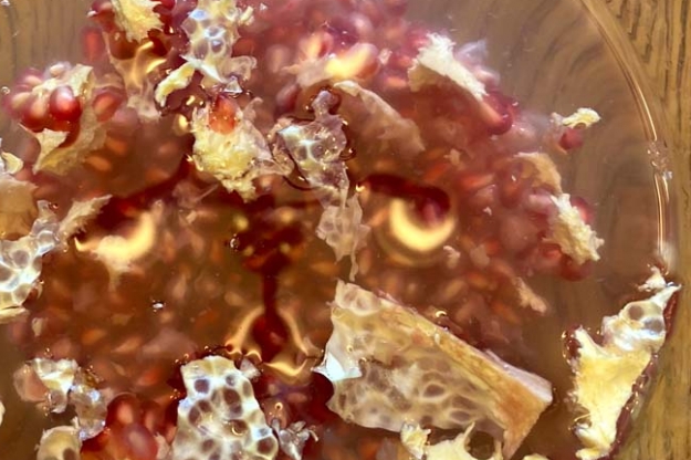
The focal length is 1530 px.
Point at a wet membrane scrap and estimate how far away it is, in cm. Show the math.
Location: (422, 373)
Opposite edges: (330, 340), (536, 419)
Apparent span = sqrt((536 - 330)^2 + (419 - 340)^2) = 221 px
True span: about 5.7 cm
Distance = focal length * true span / apparent span = 1530 * 5.7 / 221 = 39.5 cm
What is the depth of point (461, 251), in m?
0.401
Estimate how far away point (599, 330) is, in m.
0.404
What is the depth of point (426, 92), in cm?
40.6
